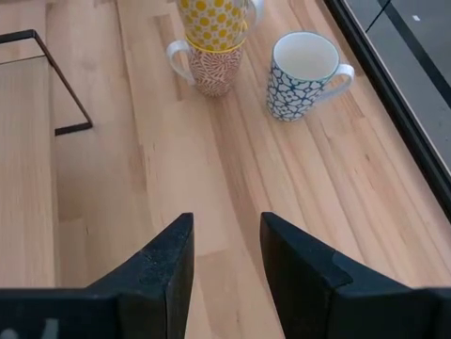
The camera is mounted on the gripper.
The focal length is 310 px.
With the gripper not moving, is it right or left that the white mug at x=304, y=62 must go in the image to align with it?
Left
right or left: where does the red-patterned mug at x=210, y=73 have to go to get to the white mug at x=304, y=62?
Right
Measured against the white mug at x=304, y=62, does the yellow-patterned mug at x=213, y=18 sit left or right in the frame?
Left
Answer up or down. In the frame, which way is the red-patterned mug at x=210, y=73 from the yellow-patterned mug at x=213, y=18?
Down
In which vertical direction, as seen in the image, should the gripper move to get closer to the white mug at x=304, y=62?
Up
